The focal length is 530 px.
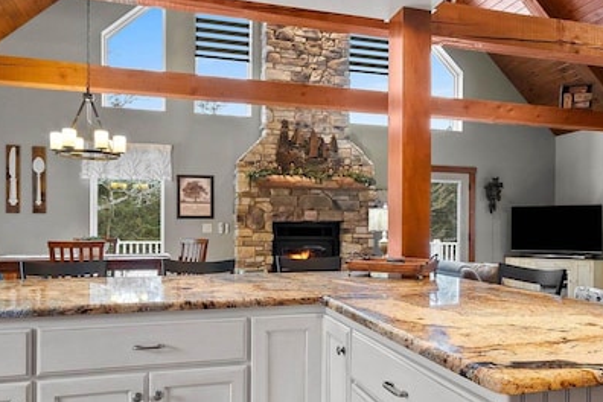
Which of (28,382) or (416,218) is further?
(416,218)

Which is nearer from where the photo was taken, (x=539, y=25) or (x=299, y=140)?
(x=539, y=25)

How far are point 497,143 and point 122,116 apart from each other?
575cm

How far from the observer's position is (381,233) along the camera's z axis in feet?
25.5

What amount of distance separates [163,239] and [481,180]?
5.05 metres

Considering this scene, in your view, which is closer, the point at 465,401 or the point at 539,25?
the point at 465,401

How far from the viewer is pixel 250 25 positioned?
7.59 meters

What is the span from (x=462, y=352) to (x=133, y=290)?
54.9 inches

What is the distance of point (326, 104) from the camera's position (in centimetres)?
590

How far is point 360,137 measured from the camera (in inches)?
318

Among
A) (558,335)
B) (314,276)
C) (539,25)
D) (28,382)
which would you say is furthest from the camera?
(539,25)

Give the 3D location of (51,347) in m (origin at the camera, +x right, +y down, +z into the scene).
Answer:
(-0.77, 0.45, 1.60)

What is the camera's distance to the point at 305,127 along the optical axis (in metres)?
7.47

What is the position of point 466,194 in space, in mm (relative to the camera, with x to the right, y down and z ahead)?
(2653, -96, 8509)

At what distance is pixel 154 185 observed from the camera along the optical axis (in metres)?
7.18

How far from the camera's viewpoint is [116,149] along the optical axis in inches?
193

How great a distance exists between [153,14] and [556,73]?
19.0 ft

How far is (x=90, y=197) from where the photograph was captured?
6948 millimetres

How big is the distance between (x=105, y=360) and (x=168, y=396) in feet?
0.77

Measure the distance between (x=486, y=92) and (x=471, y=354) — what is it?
8.35 metres

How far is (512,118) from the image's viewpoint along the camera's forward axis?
6818mm

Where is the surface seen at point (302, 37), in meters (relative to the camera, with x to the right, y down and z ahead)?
(0.01, -2.21, 7.45)

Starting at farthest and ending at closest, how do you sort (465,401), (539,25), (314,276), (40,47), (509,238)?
(509,238) > (40,47) > (539,25) > (314,276) > (465,401)
